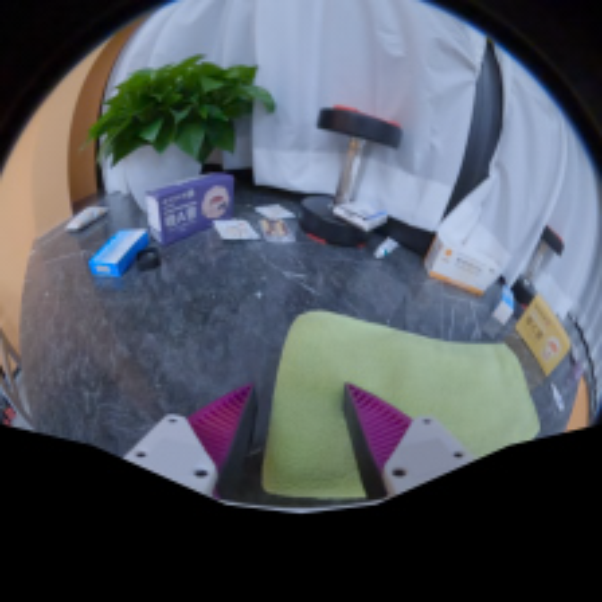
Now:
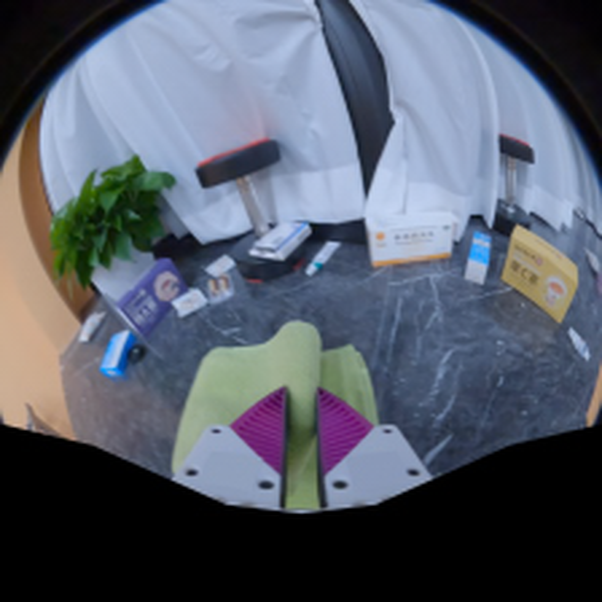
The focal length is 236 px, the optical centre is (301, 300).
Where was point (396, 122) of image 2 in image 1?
[490, 176]
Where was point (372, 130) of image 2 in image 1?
[470, 171]
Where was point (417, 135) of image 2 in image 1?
[499, 194]
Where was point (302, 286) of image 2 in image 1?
[369, 263]
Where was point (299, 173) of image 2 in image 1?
[396, 169]
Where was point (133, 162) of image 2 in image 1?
[246, 70]
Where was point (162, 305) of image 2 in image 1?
[202, 219]
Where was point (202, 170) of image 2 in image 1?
[334, 112]
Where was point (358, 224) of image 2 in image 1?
[428, 235]
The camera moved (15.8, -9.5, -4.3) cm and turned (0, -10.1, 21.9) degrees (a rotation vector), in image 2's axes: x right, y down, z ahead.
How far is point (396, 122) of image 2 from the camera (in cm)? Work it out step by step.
Match in image 1: (490, 176)
Lens distortion: too large to triangulate
Depth ≈ 29.0 cm
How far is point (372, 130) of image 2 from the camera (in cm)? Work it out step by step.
Match in image 1: (470, 171)
Lens distortion: too large to triangulate
Depth ≈ 31.5 cm
